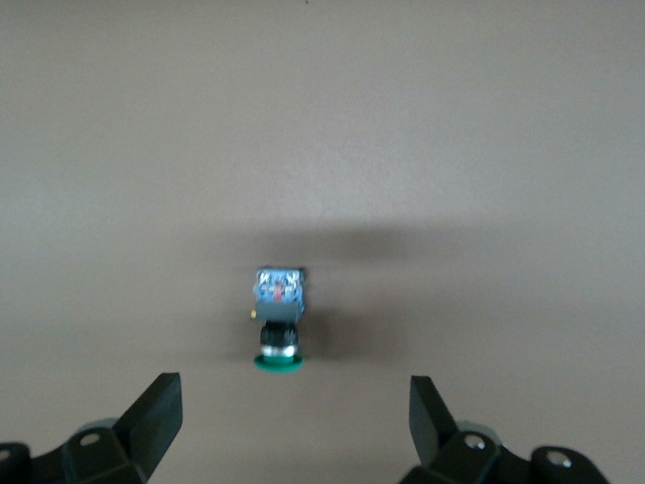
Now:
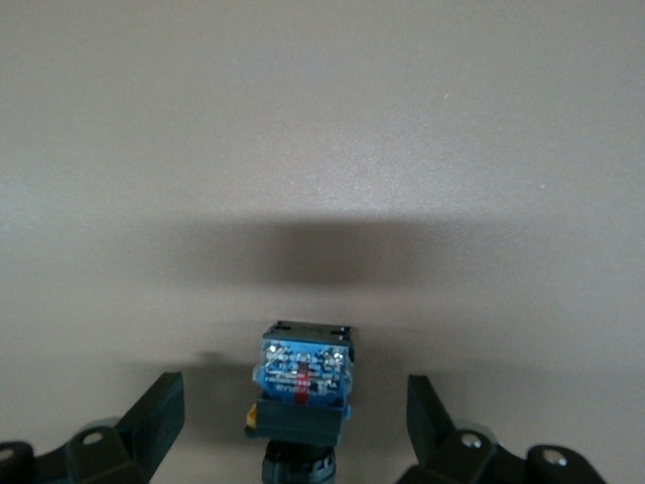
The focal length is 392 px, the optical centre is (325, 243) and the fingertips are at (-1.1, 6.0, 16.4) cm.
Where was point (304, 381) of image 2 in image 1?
[278, 290]
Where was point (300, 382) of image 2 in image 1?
[276, 291]
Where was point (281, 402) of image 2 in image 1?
[268, 301]
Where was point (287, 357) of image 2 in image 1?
[270, 279]
